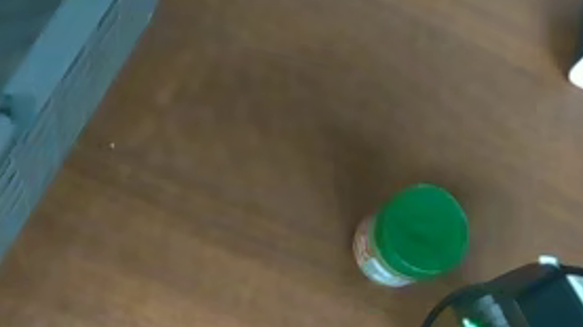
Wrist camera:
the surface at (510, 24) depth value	67.0 centimeters
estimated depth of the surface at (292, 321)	54.2 centimeters
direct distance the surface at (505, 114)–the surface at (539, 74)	6.3 centimeters
